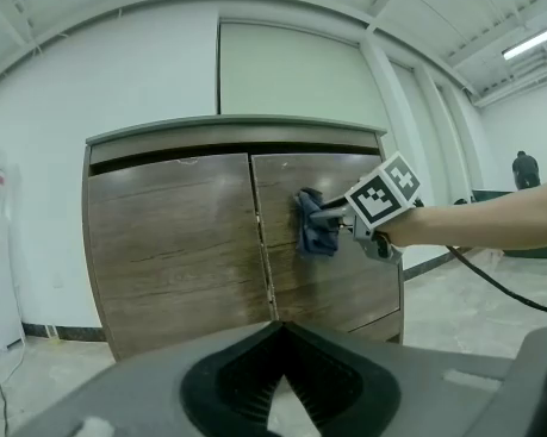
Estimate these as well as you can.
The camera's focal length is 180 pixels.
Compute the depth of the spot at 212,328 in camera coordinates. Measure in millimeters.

320 millimeters

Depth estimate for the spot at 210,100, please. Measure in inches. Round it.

37 inches

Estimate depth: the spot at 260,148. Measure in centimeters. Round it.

39 centimeters

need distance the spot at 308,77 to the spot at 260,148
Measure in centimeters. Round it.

139 centimeters

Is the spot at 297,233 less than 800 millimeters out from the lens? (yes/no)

yes

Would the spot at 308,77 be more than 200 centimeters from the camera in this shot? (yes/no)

no

